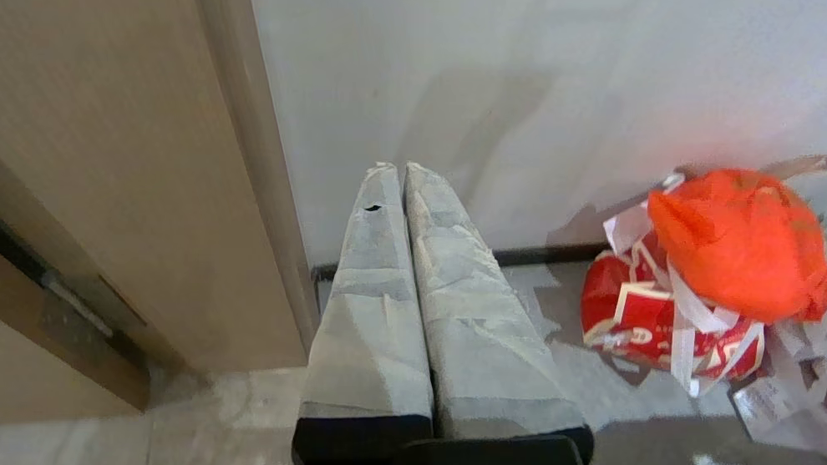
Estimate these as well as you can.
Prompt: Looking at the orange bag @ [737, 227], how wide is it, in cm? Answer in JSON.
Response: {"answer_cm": 18.2}

